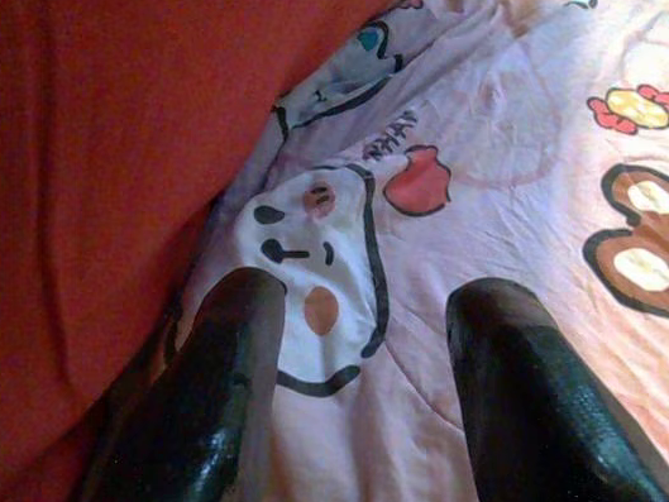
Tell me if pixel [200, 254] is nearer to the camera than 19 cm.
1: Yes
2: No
2

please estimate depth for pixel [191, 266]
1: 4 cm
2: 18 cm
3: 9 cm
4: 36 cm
4

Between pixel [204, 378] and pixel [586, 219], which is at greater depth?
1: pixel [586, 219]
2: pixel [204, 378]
1

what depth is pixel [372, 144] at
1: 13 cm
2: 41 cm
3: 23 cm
2

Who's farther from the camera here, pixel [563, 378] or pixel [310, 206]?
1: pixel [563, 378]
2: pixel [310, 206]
2

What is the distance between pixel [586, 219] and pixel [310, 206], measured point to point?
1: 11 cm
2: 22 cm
2

